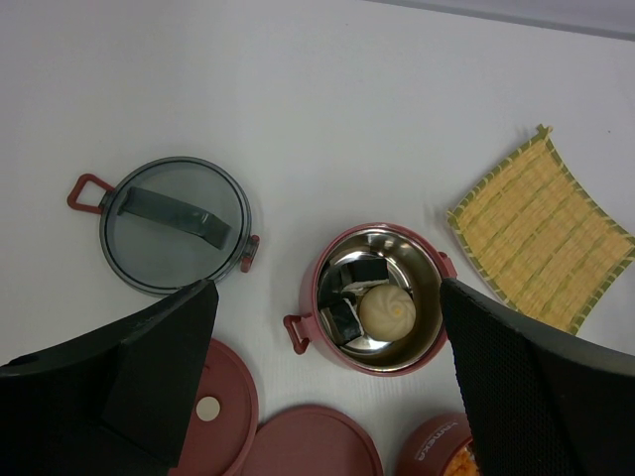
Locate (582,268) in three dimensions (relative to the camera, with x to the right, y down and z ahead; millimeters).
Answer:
(337, 38, 496)

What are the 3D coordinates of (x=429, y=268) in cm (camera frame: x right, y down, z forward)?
(10.9, 3.0, 39.6)

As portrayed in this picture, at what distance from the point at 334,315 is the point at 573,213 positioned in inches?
14.69

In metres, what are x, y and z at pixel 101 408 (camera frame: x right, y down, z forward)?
(-0.044, 0.034, 0.077)

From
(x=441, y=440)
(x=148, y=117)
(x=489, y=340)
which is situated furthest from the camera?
(x=148, y=117)

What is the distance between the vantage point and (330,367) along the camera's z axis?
0.400 metres

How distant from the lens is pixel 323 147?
45.9cm

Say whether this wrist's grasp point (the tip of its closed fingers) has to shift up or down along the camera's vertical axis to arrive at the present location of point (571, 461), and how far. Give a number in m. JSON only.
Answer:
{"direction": "down", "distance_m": 0.022}

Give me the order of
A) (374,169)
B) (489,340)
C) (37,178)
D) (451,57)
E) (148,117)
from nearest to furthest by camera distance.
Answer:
1. (489,340)
2. (37,178)
3. (148,117)
4. (374,169)
5. (451,57)

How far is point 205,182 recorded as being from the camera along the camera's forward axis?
38.9 cm

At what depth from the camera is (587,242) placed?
1.667 ft

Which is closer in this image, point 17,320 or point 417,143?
point 17,320

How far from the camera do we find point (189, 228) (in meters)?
0.337

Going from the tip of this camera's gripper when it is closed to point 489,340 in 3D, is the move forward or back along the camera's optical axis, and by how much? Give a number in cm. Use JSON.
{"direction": "back", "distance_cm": 4.6}

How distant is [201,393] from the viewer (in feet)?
1.178

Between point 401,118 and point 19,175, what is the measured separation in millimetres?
425

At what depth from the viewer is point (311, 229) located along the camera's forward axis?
431 millimetres

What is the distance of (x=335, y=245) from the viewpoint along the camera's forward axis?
0.369m

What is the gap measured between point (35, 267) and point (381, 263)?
1.083 feet

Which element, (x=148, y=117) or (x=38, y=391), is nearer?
(x=38, y=391)

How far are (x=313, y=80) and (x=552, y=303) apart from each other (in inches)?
15.83

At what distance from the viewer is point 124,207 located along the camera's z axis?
0.353 m

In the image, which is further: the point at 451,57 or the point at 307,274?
the point at 451,57

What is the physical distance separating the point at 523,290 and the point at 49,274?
513 mm

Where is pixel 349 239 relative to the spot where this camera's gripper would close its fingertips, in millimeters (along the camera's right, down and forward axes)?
(26, -18, 232)

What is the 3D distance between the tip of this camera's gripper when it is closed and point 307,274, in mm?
240

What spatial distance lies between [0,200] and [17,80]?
13.1 cm
